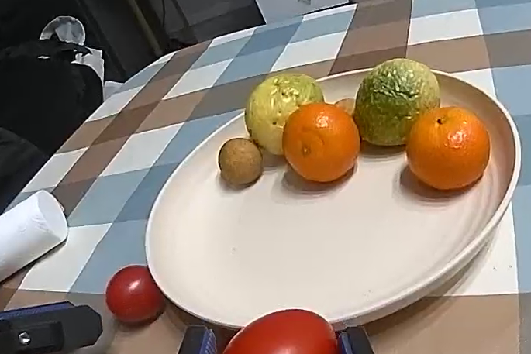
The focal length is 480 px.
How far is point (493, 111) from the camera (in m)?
0.217
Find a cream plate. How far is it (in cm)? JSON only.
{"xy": [353, 249], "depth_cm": 21.8}
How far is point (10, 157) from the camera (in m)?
0.617
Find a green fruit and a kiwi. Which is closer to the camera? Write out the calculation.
Green fruit: at (400, 88), depth ~ 23.2 cm
Kiwi: at (241, 162), depth ~ 27.7 cm
Comparison: 23.2 < 27.7
Closer to the camera: green fruit
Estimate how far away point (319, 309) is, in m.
0.199
